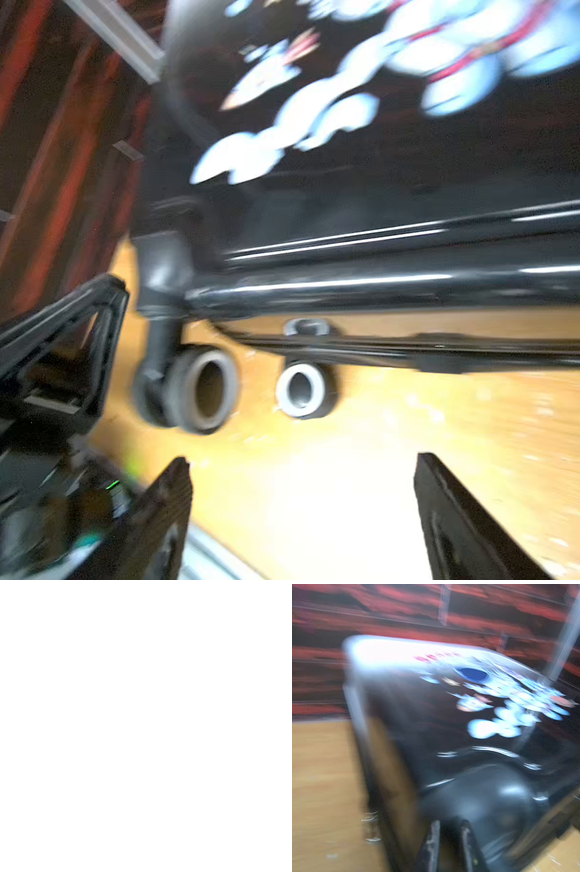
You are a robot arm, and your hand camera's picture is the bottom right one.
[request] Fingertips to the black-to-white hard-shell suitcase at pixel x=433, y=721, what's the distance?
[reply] 3.0 in.
